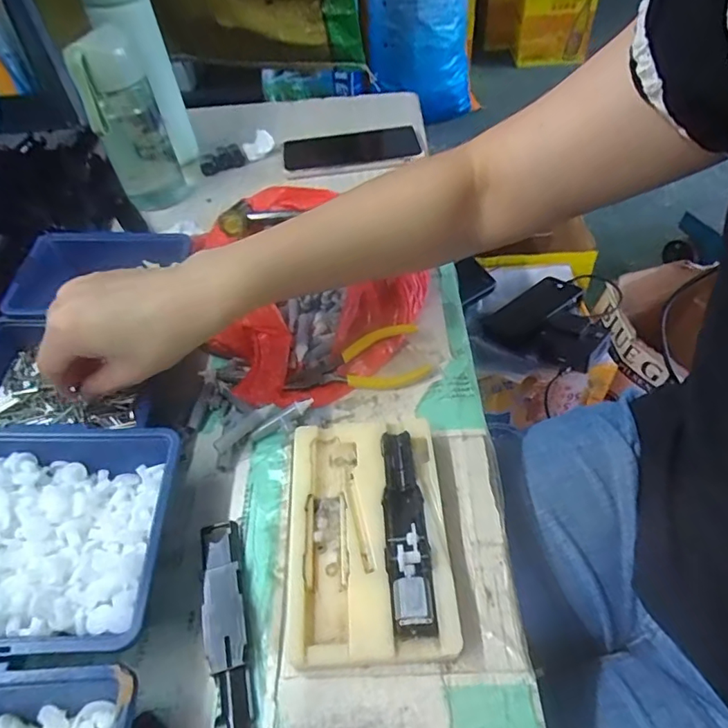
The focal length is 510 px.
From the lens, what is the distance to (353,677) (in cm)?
26.4

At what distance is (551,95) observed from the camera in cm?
30.3

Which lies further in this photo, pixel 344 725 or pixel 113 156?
pixel 113 156

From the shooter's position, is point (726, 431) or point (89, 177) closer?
point (726, 431)

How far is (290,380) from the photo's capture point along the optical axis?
1.245 ft

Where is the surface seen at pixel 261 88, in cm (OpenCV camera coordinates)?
(-38.4, -102.9, 189.9)

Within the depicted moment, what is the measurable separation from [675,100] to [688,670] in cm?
33.0

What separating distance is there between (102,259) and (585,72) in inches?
15.47

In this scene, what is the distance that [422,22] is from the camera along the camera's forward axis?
5.829 ft

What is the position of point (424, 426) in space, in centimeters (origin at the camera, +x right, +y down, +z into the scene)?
(4.0, 4.1, 33.4)

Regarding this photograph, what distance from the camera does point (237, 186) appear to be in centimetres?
57.2

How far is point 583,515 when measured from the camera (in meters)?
0.35

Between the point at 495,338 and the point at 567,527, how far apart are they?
457 millimetres

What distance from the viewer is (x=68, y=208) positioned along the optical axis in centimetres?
52.0

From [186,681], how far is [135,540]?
0.08 m

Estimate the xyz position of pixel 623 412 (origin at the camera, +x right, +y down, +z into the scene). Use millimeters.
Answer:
(209, 39, 409)

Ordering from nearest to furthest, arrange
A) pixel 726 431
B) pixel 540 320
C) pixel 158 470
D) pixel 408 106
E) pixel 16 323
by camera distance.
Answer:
pixel 726 431, pixel 158 470, pixel 16 323, pixel 408 106, pixel 540 320

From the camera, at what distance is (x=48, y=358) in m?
0.29

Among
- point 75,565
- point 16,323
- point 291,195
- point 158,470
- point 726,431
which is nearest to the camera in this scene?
point 726,431

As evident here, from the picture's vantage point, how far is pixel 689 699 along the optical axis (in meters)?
0.31

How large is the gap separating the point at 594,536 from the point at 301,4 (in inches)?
30.57

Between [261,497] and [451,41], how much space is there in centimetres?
203.2

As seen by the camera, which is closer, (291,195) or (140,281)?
(140,281)
